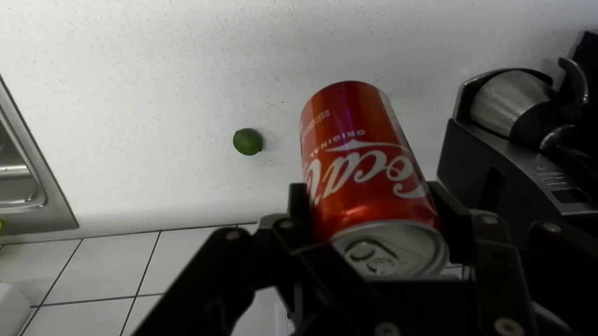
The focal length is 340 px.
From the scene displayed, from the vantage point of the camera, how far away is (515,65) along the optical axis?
721 millimetres

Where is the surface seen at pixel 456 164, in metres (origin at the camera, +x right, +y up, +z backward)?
(0.353, 0.008, -0.783)

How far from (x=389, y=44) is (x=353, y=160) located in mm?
615

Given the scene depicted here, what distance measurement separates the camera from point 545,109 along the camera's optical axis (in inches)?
25.94

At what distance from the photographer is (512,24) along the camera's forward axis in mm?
673

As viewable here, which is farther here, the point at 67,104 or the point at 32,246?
the point at 32,246

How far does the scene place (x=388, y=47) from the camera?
2.254ft

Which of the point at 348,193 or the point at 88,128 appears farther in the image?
the point at 88,128

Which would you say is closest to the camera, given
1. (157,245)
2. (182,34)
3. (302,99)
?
(182,34)

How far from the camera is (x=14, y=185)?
81.4 centimetres

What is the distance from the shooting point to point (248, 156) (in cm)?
80.1

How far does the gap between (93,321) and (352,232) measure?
73.7 cm

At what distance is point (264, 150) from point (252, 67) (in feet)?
0.64

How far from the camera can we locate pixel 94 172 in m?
0.80

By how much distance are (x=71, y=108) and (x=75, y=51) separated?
4.97 inches

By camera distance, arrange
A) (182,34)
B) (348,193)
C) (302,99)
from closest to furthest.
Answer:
(348,193) → (182,34) → (302,99)

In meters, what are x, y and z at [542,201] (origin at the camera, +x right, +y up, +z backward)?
(0.386, -0.054, -0.551)

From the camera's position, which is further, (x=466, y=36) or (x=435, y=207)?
(x=466, y=36)

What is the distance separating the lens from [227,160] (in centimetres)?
80.4

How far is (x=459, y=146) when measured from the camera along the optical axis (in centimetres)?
76.5

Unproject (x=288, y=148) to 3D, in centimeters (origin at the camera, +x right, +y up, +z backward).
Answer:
(-3.0, 4.6, -79.7)

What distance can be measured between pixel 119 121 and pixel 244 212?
0.36 m

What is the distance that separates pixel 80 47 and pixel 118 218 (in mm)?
429
